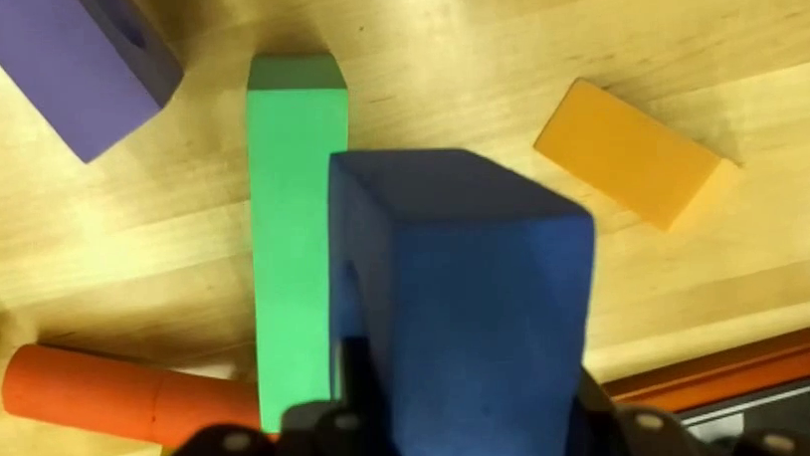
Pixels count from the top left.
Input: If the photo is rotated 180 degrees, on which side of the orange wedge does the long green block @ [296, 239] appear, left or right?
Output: Right.
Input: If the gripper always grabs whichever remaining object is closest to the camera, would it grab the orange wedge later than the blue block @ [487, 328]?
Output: Yes.
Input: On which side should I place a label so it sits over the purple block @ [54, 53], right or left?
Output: Left.
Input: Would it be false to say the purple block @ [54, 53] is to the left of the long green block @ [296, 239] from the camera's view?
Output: No.
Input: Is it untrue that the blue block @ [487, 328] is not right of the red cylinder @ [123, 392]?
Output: Yes.
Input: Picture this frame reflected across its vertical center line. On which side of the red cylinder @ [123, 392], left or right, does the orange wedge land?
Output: Left.
